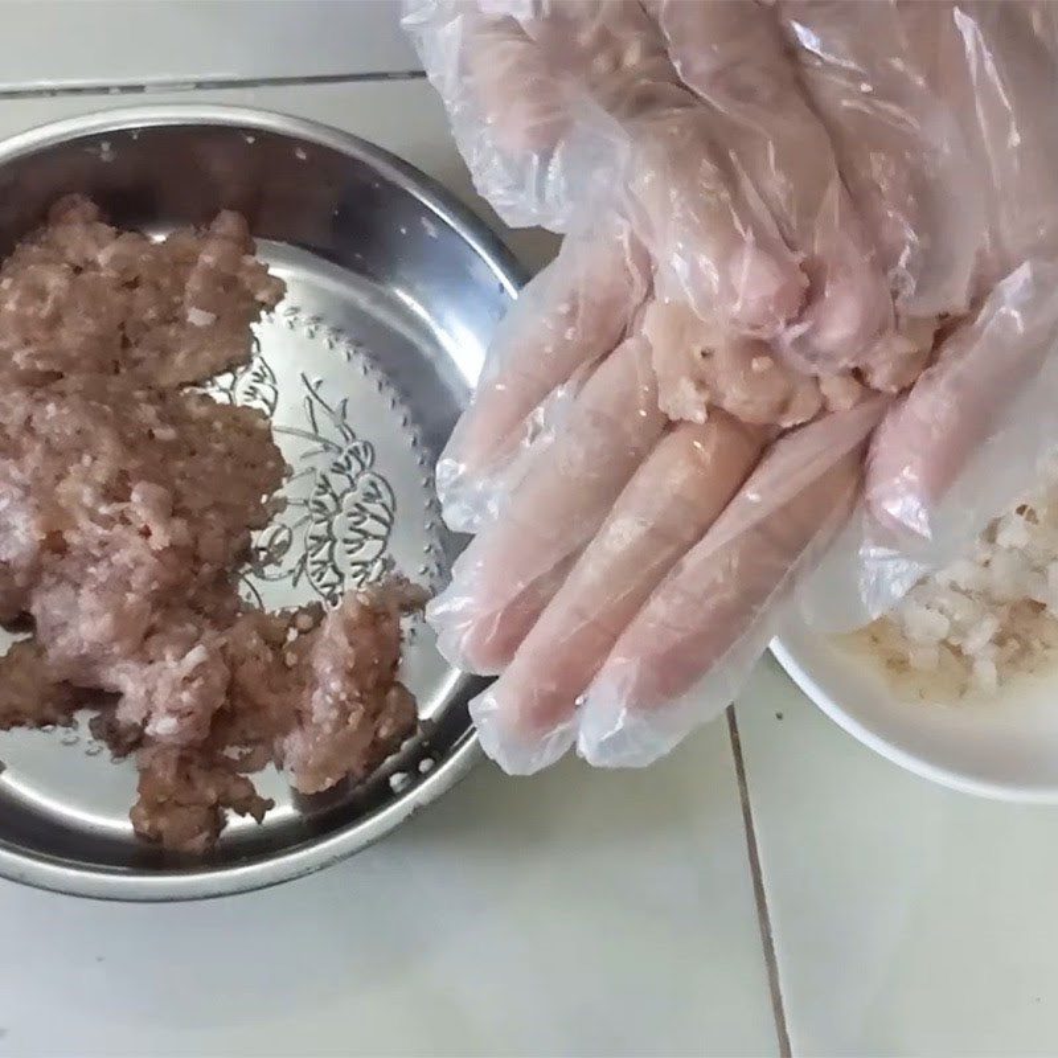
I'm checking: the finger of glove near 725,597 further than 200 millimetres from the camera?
yes
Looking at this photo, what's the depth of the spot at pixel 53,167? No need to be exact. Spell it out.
four hundred fifty-three millimetres
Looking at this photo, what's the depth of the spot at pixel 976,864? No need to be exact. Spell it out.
four hundred fifteen millimetres
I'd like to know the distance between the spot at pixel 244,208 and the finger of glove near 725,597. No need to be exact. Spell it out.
one hundred ninety-four millimetres
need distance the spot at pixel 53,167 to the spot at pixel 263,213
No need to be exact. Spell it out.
fifty-two millimetres
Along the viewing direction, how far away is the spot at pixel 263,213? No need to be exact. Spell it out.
four hundred seventy-three millimetres
